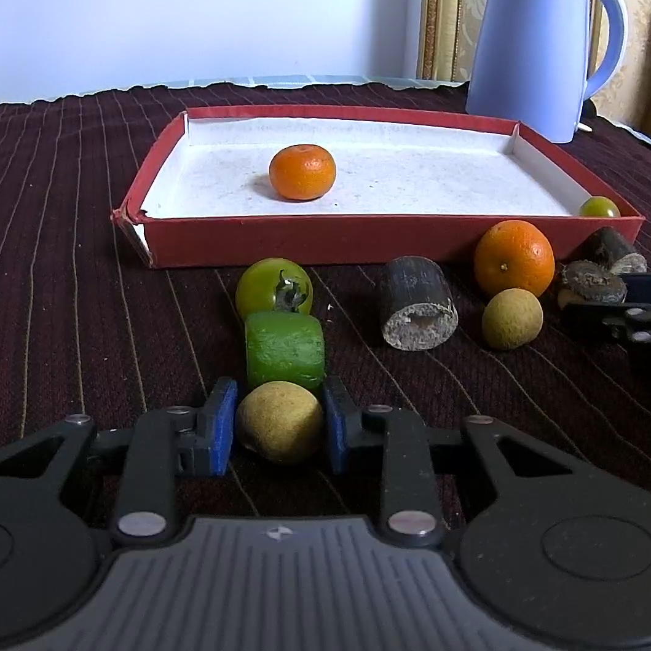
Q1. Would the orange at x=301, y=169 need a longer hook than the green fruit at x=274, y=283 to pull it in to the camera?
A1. yes

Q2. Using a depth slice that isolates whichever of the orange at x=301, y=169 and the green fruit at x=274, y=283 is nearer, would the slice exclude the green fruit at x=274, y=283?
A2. no

